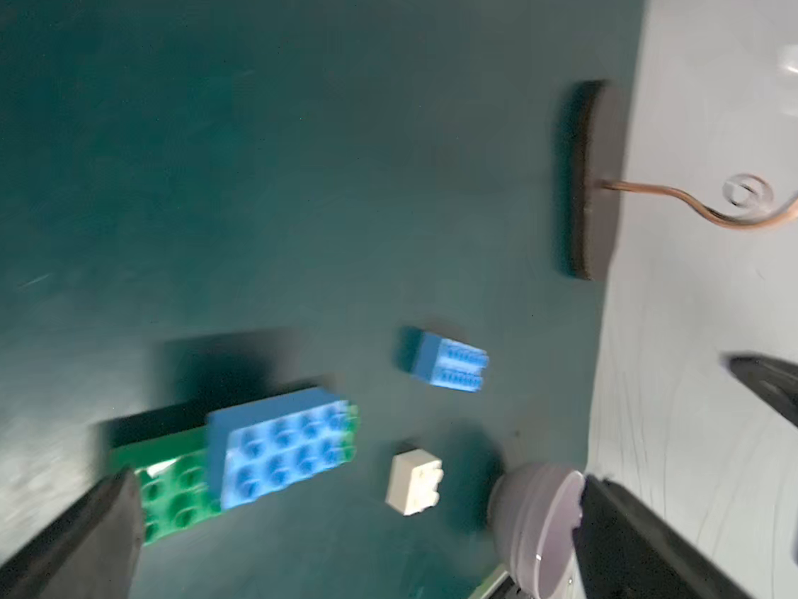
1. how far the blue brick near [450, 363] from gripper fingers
The blue brick near [450, 363] is 25.9 centimeters away.
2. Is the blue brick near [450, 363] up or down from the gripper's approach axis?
To aim directly at the blue brick near [450, 363], the end effector must shift, in its own frame, down.
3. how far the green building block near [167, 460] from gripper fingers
The green building block near [167, 460] is 12.3 centimeters away.
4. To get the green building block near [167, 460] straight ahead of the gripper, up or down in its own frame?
For pointing at the green building block near [167, 460], the required vertical shift in gripper coordinates is down.
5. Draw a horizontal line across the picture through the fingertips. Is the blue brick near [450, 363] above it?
Yes.
